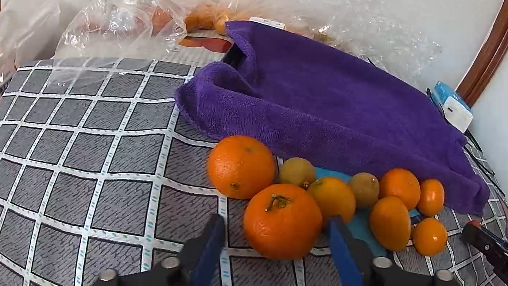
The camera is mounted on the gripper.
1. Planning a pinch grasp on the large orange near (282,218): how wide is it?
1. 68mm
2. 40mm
2
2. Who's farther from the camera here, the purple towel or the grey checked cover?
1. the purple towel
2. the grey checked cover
1
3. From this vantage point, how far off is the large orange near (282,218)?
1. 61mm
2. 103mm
2
